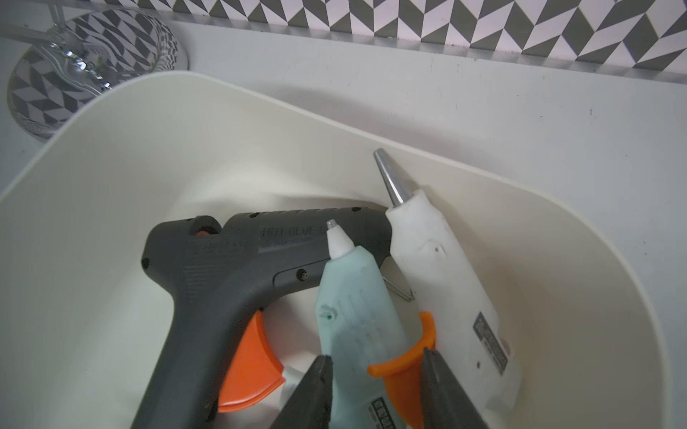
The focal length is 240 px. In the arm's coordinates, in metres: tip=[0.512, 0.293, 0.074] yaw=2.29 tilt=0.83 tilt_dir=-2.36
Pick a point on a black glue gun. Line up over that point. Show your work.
Black glue gun: pixel (223, 267)
Where the gripper would land: (361, 358)
Offset right in the picture ≈ -0.069 m
Offset up in the picture ≈ 0.035 m
Picture right, in the arm's axes = (cos(yaw), sin(yaw)) = (cos(2.29), sin(2.29)) = (-0.659, 0.752)
Picture up, in the arm's axes = (-sin(yaw), cos(yaw)) = (-0.752, -0.659)
Move = offset right · picture right + offset up · picture up = -0.069 · (-0.659, 0.752) + 0.035 · (-0.752, -0.659) = (0.019, -0.075) m
Target = tip + move = (0.512, 0.293) + (0.019, -0.075) = (0.531, 0.218) m
Length of the move = √(0.019² + (-0.075)²) = 0.077 m
Lined up already (within 0.02 m)? 0.077 ≥ 0.02, so no
